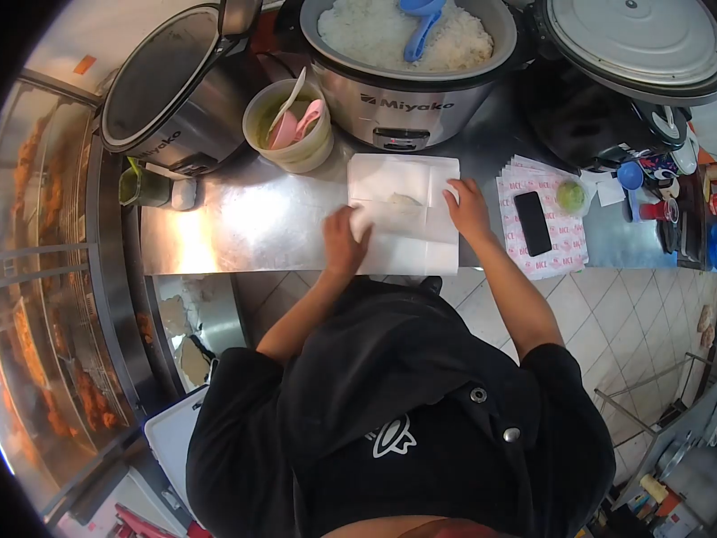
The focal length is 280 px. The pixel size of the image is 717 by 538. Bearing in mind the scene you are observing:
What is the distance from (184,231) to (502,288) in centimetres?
81.8

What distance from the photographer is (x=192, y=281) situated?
1386 millimetres

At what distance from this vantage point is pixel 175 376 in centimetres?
75.6

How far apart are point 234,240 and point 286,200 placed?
17.8cm

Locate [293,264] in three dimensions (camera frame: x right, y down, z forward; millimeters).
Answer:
(-160, -12, 668)

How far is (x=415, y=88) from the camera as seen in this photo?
32.5 centimetres

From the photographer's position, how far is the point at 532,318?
36.6 centimetres

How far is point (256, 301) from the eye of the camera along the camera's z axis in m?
1.54

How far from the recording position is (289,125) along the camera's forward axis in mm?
506

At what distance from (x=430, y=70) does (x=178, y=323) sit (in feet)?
6.03

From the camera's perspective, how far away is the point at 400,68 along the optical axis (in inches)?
15.14

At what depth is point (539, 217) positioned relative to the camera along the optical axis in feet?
1.96

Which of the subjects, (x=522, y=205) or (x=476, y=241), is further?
(x=522, y=205)

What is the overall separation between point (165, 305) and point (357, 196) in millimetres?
1613

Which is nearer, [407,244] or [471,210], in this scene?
[471,210]

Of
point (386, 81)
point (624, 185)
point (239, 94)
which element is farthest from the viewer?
point (624, 185)

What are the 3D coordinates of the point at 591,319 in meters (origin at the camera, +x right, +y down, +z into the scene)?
(1.619, 0.346, 1.398)

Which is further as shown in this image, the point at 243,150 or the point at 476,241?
the point at 243,150

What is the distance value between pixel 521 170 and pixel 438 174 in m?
0.23

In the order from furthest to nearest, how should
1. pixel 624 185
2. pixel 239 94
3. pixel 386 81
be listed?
1. pixel 624 185
2. pixel 239 94
3. pixel 386 81

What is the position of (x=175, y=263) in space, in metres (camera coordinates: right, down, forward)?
(-0.554, -0.022, 0.695)

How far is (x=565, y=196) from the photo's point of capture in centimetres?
55.9

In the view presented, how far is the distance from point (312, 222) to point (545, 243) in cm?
59.9
